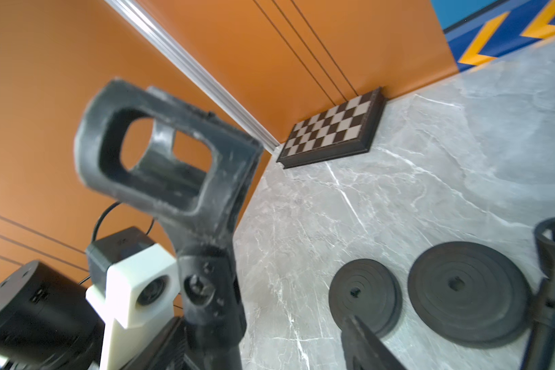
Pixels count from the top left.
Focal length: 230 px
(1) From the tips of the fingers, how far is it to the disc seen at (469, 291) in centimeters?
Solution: 27.6 centimeters.
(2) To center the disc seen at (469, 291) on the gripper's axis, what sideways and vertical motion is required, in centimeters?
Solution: Right by 22.3 centimeters and down by 10.9 centimeters.
